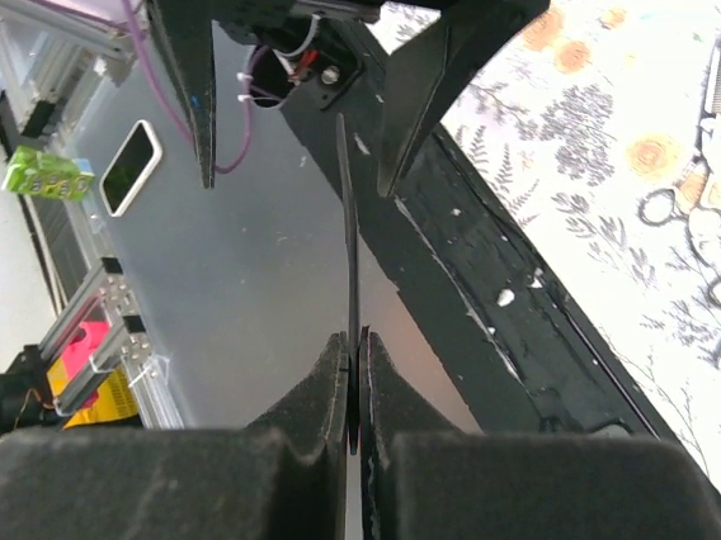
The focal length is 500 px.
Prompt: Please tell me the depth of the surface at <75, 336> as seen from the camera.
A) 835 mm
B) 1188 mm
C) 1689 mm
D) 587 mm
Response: A

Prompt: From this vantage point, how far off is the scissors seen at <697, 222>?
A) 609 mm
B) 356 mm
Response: B

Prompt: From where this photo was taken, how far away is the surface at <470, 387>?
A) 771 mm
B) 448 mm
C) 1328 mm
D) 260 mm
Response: B

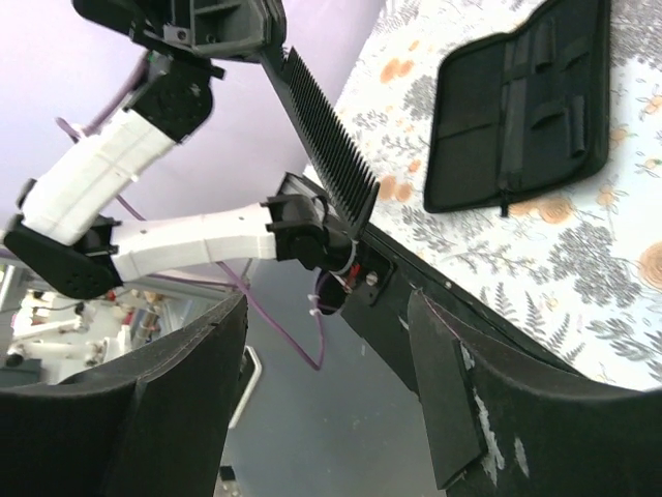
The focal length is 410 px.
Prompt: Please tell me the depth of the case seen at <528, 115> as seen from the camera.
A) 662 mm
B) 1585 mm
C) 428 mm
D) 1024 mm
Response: C

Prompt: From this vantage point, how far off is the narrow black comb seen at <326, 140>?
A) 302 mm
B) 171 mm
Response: B

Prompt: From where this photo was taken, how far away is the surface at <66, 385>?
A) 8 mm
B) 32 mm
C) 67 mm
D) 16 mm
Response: C

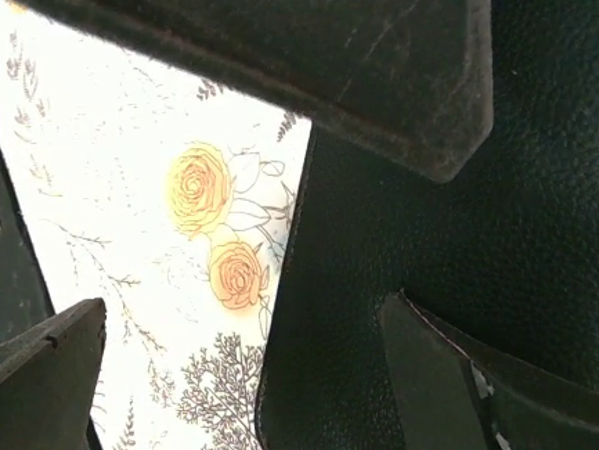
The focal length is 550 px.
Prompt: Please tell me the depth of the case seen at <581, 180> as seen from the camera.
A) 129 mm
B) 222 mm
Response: A

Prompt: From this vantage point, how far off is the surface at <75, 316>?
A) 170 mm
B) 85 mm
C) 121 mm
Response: C

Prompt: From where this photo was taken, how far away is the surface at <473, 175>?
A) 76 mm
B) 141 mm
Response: B

